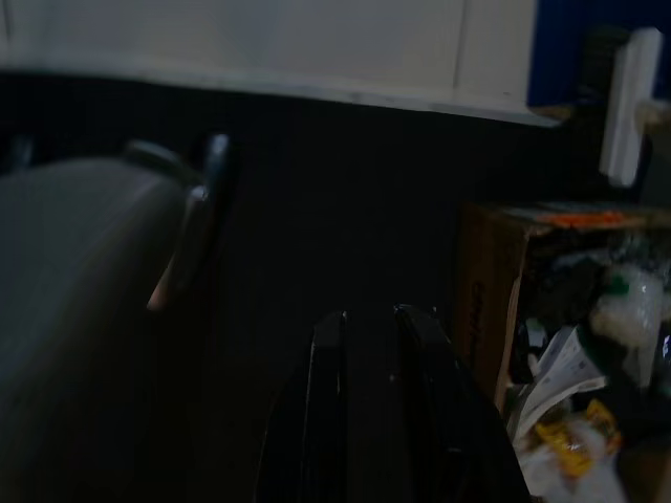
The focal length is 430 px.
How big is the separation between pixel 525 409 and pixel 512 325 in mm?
126

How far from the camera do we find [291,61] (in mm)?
597

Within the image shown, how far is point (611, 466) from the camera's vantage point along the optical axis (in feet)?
2.02

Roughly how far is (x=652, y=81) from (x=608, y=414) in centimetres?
45.3

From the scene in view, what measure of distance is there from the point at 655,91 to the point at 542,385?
0.42 m

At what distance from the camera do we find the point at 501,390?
0.56 metres

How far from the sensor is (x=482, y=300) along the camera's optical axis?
0.59 meters

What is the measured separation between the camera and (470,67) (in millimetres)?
626

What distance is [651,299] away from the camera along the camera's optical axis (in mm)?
518

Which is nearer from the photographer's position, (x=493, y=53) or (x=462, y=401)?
(x=462, y=401)

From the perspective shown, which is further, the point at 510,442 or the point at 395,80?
the point at 395,80

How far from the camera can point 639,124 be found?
1.839 ft

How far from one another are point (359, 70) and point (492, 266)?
33.4cm

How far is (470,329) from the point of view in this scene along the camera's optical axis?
63.2 centimetres

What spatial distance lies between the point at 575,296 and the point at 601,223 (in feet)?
0.32

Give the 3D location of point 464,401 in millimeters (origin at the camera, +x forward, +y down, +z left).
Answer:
(73, 27, -22)

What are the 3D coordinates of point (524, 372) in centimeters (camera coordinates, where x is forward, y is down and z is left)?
(55.7, 16.6, -24.9)

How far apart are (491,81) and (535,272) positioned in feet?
0.96

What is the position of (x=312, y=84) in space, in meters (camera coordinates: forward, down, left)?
(0.607, -0.232, 0.033)

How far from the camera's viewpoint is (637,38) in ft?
1.76
